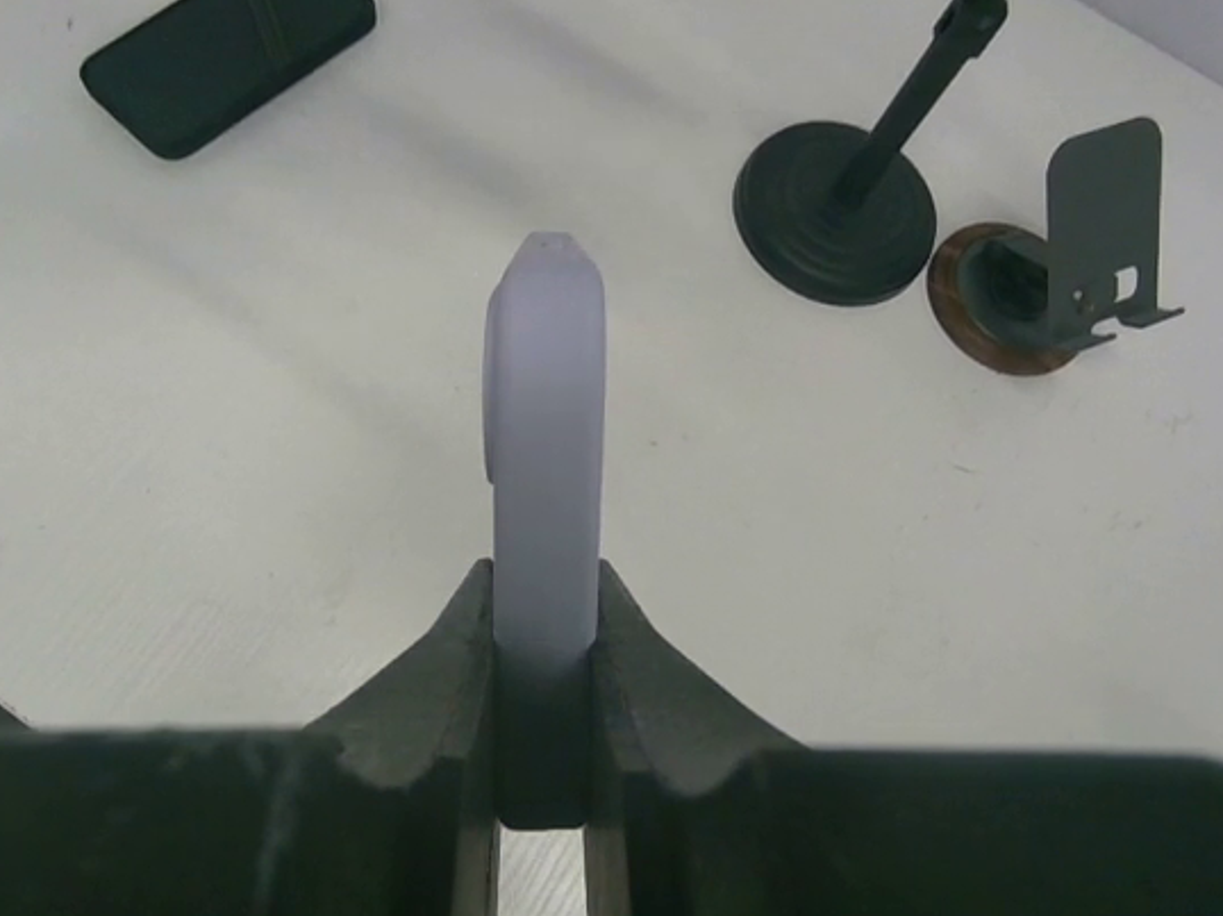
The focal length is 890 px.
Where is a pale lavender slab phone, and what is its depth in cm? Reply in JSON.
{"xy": [544, 403], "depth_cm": 9.9}
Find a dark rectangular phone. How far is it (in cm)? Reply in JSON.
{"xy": [228, 46], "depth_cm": 46.5}
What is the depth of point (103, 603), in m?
0.37
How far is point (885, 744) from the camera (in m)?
0.40
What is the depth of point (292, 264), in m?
0.44
